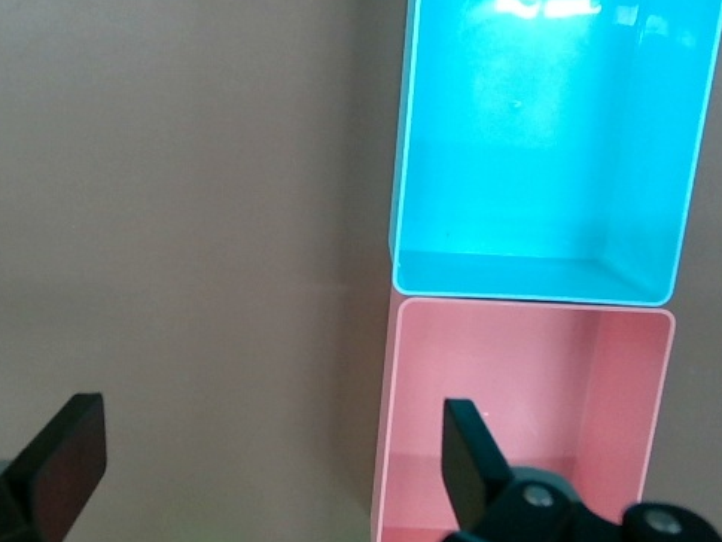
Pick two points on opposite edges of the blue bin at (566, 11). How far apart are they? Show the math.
Real span ≈ 24.3 cm
Edge pixels: (402, 85), (706, 109)
Apparent span = √((706 − 402)² + (109 − 85)²) = 305 px
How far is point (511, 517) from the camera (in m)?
0.099
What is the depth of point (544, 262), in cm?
56.7
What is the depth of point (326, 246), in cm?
57.7
